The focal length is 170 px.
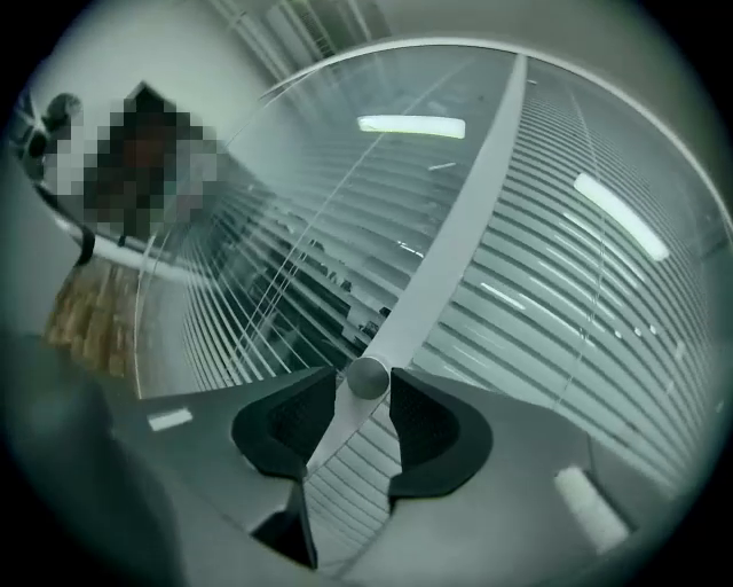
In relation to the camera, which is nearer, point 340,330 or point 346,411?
point 346,411

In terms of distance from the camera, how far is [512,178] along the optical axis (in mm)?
139

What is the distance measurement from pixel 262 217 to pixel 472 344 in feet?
1.179

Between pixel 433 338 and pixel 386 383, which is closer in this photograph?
pixel 386 383

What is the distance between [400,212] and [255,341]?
0.240m

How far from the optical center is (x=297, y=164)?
28.7 cm

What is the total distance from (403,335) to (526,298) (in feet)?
0.368

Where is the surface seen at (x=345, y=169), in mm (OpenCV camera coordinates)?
(-32, -182, 228)

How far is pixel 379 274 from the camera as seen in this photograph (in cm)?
16.6

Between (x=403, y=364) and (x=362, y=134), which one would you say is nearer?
(x=403, y=364)

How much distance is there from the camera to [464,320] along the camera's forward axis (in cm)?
13.1

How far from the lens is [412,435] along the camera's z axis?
6.7cm

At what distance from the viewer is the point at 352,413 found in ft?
0.378

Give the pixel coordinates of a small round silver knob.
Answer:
(368, 378)

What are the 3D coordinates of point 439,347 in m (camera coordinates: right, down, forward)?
(0.060, 0.048, 0.132)

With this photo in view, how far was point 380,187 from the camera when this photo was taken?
195 millimetres

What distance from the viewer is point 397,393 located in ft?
0.276
